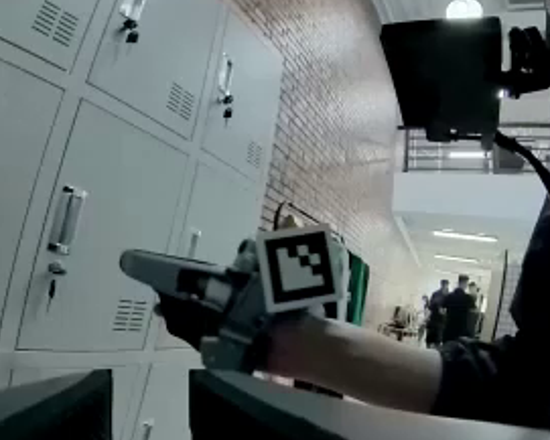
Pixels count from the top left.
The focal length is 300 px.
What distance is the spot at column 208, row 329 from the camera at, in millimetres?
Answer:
The depth is 255 mm.
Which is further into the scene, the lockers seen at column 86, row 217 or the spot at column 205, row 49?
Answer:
The spot at column 205, row 49 is farther.
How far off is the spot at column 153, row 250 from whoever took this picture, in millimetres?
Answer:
It's 548 mm away.
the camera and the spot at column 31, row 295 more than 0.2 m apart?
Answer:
yes
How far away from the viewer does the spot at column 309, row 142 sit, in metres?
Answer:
2.268 m, roughly.
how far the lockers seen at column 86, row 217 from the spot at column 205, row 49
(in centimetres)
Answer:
Just about 48.4 cm.
